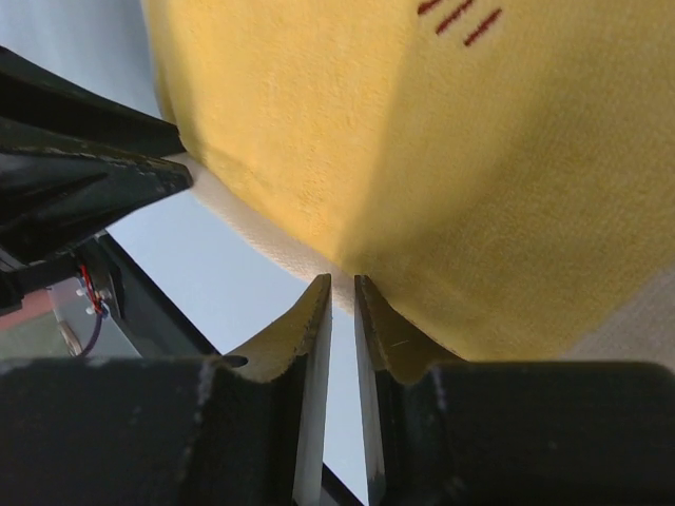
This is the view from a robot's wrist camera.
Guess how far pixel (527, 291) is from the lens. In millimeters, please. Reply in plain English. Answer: Roughly 112 millimetres.
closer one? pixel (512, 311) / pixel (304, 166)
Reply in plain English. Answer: It looks like pixel (512, 311) is nearer.
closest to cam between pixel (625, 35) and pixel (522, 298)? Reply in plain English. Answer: Pixel (625, 35), by the look of it.
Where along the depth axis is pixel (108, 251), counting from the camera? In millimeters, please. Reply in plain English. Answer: Maybe 367 millimetres.
